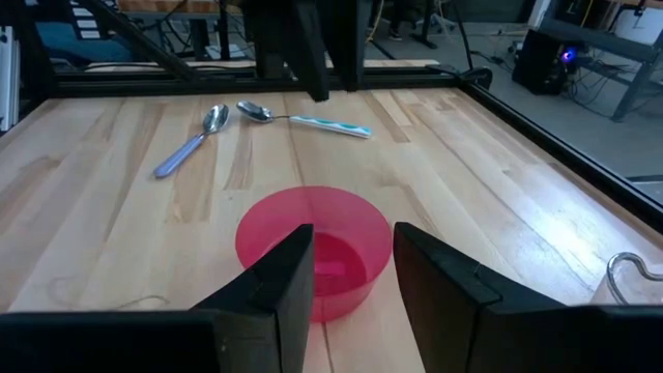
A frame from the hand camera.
In the real scene, pixel <599, 139> and pixel <558, 107> are separated by 22.9 inches, point to point.
Between pixel <393, 183> and pixel <599, 139>, the one that comes first in depth is pixel <393, 183>.
Relative to the camera, pixel <270, 236> sits at a depth of 11.7 inches.
A string stretched from pixel <310, 118> to pixel <393, 183> would measure 7.1 inches.
The camera is separated from pixel <310, 118> by 20.0 inches.
Relative to the camera, pixel <558, 107> is deeper than pixel <390, 291> by 105.1 inches.
The camera is separated from pixel <197, 173> by 15.4 inches.
